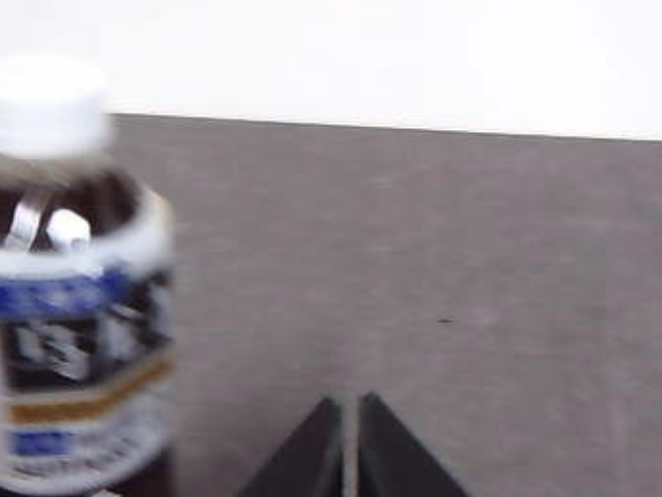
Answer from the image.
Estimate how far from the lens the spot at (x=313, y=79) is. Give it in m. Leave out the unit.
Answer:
0.710
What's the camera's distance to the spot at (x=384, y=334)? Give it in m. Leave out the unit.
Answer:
0.472
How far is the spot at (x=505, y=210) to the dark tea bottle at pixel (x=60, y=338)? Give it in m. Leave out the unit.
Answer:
0.442
